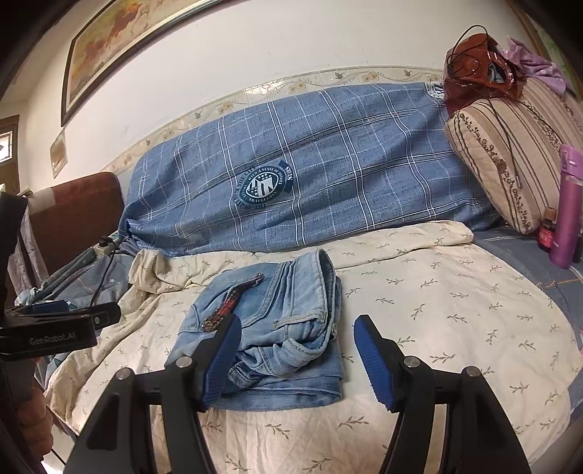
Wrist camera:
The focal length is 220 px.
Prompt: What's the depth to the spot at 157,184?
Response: About 57 cm

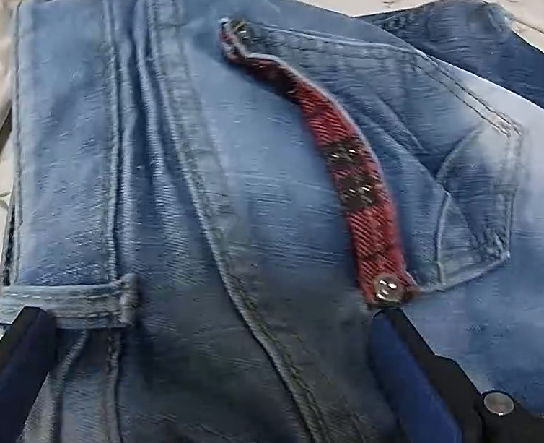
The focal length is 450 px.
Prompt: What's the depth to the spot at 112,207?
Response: About 12 cm

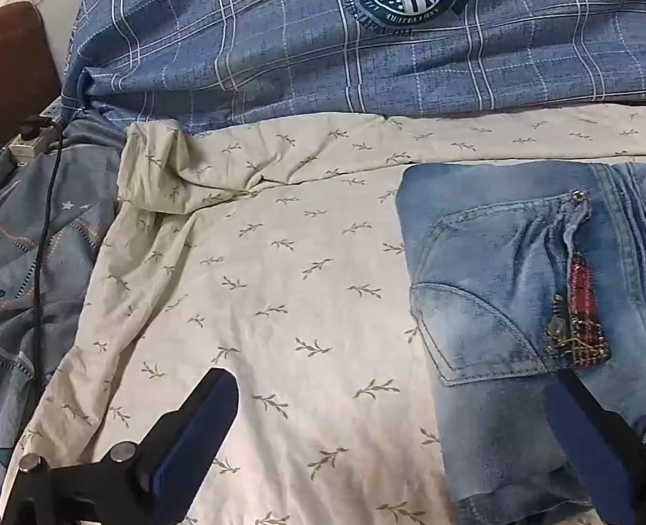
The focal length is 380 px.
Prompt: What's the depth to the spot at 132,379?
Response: About 27 cm

